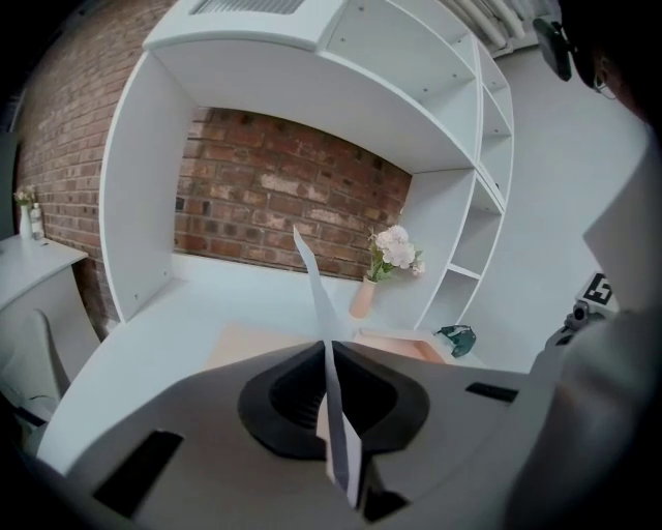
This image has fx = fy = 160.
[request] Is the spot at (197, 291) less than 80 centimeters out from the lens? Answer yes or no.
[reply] yes
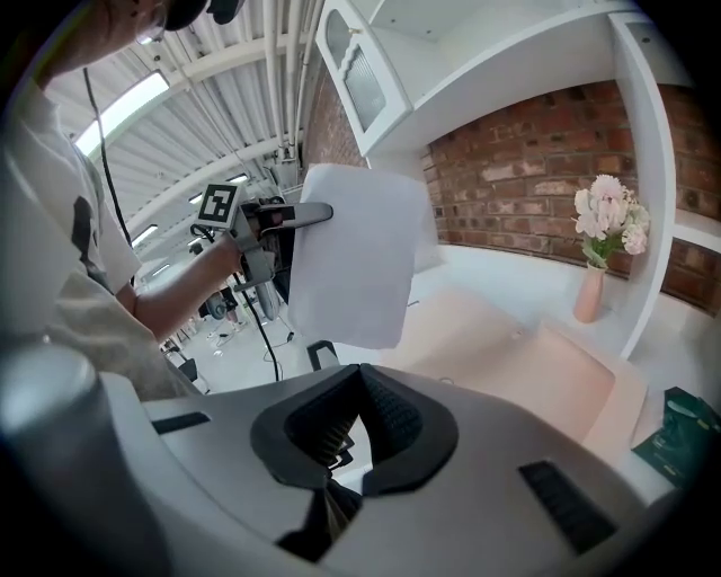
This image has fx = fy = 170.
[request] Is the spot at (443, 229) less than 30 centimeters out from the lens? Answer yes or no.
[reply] no
